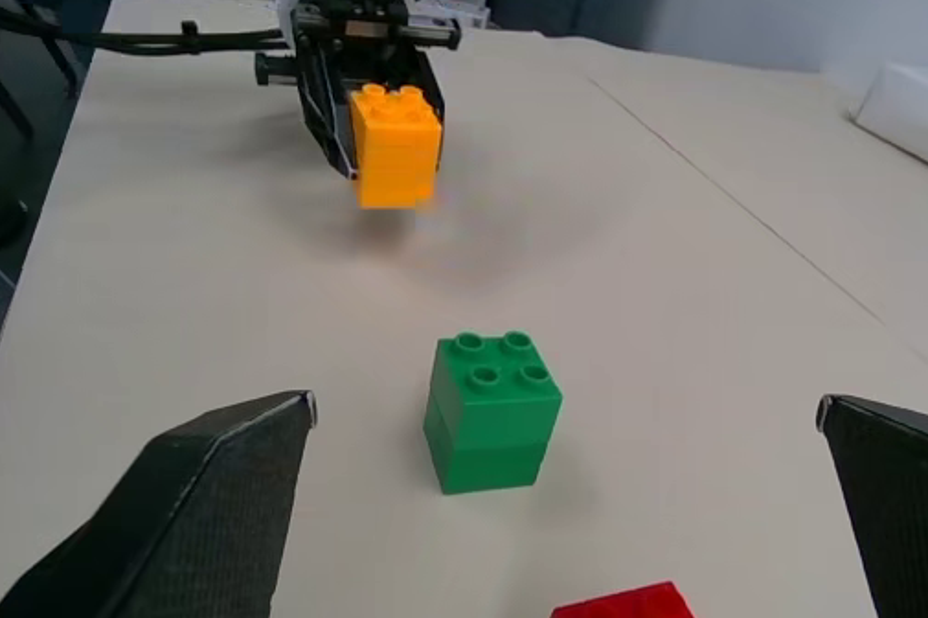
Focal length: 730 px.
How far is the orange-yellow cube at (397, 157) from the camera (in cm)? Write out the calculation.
Actual span ≈ 4.5 cm
Opposite edges: (395, 93), (400, 207)
Span in pixels = √((400 - 395)² + (207 - 93)²) = 114 px
Distance = focal length × actual span / span in pixels = 730 × 4.5 / 114 = 28.8 cm
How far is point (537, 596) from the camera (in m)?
0.20
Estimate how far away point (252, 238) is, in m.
0.32
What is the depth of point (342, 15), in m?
0.31
